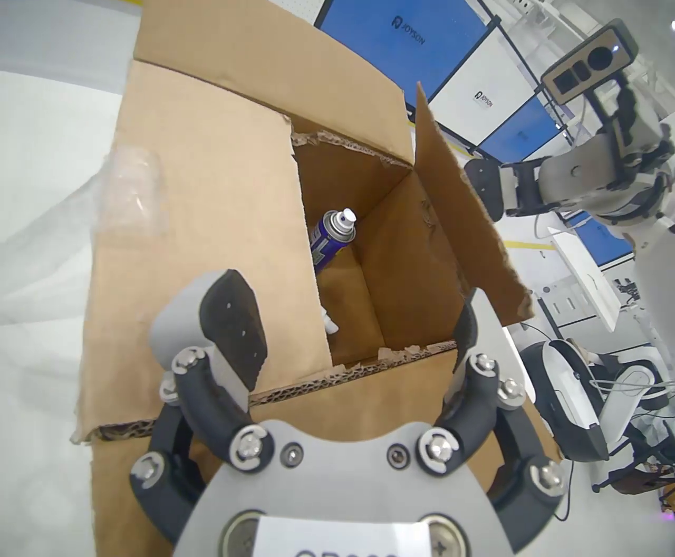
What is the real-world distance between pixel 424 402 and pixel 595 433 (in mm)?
1902

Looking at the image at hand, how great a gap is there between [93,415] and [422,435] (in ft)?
0.365

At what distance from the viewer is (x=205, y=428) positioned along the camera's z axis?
0.063 meters

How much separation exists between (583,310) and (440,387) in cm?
308.2

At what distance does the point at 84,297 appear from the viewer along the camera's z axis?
21.5 centimetres

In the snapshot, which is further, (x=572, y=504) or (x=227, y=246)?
(x=572, y=504)

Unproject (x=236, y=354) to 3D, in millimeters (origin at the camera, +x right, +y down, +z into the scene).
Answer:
(-41, 29, 96)

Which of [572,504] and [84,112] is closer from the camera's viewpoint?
[84,112]

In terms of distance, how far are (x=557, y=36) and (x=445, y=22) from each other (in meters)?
3.145

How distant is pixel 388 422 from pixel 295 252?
0.120 meters

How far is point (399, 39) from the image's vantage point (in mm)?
2091

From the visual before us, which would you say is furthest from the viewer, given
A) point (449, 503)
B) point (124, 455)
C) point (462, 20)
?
point (462, 20)

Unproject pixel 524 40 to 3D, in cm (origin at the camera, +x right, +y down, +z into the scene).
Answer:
(269.3, -353.8, 334.3)

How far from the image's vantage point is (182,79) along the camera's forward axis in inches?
6.80

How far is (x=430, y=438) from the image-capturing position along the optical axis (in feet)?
0.188

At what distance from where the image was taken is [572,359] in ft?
5.050

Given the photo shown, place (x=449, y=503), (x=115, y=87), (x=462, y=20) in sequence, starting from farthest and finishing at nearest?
(x=462, y=20), (x=115, y=87), (x=449, y=503)

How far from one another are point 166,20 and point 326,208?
0.248 meters

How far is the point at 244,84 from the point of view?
0.205 metres

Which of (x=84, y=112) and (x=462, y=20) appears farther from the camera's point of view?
(x=462, y=20)

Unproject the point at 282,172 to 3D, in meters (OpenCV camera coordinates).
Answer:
(-0.046, -0.082, 0.194)

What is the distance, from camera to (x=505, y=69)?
2625mm

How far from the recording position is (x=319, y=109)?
249 millimetres
